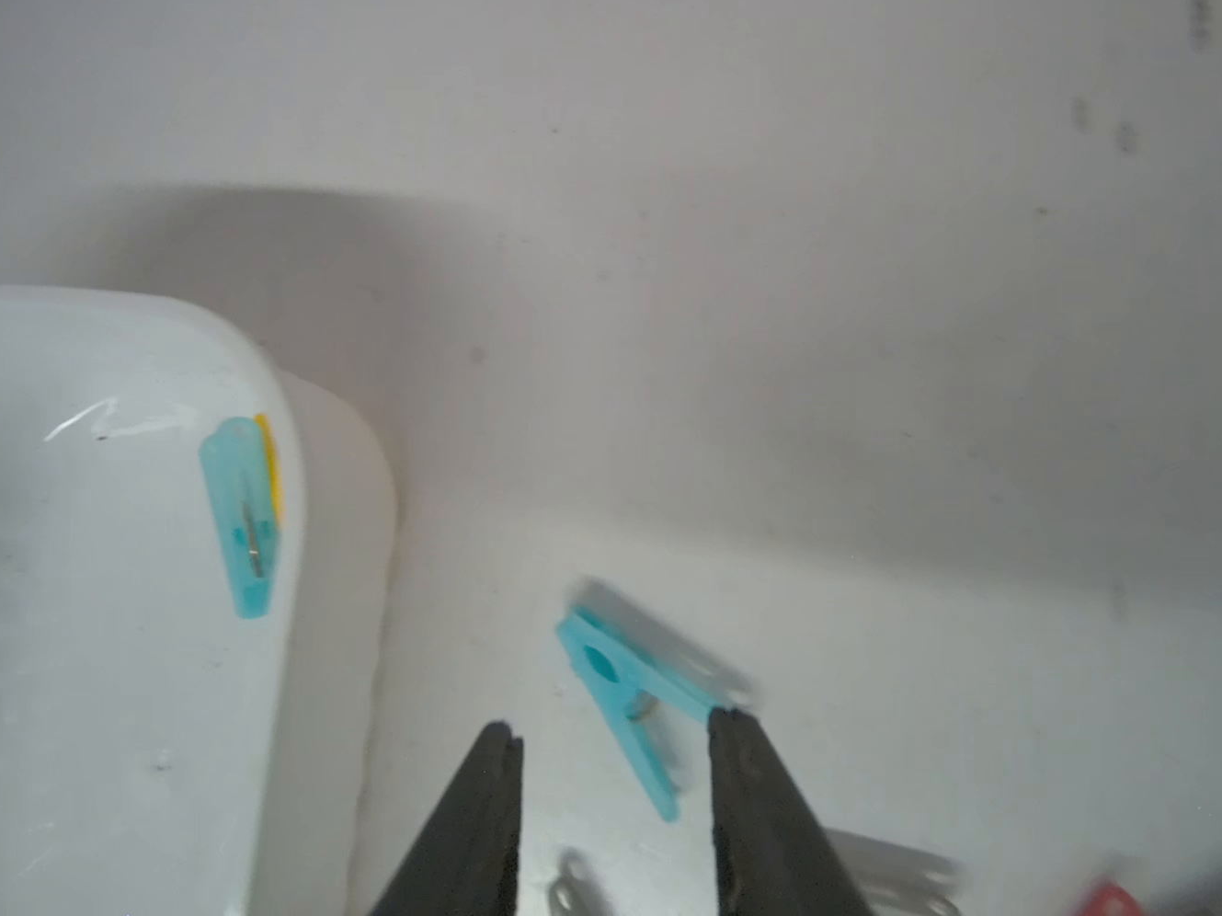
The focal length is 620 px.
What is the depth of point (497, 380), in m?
0.190
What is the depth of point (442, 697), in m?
0.178
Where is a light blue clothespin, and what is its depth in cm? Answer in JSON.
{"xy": [627, 680], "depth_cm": 16.6}
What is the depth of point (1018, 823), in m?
0.152
